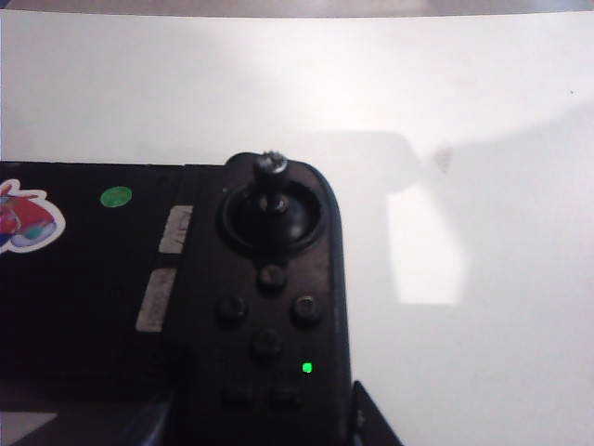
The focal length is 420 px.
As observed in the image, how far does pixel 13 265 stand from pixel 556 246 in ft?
0.605

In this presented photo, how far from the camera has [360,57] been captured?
229 millimetres

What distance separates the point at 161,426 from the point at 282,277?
0.041m

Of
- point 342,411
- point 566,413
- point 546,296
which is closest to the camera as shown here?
point 342,411

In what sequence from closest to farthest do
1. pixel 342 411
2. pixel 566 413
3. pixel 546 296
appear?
pixel 342 411 → pixel 566 413 → pixel 546 296

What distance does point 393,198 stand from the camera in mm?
174

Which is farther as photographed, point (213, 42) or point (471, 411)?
point (213, 42)

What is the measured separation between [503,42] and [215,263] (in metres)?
0.216

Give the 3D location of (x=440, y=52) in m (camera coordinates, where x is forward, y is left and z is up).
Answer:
(0.231, -0.075, 0.092)

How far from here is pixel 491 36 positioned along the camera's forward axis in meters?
0.240

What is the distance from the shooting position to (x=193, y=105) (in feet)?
0.676

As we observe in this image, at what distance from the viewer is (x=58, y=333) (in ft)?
0.360

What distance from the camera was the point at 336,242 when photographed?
0.115 meters

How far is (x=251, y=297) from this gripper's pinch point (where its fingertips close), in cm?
2.0

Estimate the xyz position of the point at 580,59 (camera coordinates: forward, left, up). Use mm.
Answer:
(229, -151, 88)

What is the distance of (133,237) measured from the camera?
0.424 feet

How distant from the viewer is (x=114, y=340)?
0.353 feet

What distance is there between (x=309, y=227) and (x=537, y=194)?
0.113 m

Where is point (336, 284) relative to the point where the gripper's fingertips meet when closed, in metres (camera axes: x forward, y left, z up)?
(0.010, -0.017, 0.021)

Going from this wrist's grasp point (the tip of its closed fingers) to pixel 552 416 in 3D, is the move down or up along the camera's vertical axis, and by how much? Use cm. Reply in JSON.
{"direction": "down", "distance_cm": 2.2}

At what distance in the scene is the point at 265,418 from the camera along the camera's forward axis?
86mm

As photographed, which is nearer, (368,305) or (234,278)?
(234,278)

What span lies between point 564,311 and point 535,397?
0.110ft

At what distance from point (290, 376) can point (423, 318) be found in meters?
0.070

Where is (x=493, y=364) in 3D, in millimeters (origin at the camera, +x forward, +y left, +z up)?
(137, -61, -46)

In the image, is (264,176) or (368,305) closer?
(264,176)

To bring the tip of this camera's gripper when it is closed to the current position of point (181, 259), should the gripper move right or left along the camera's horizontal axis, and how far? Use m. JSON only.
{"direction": "left", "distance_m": 0.024}
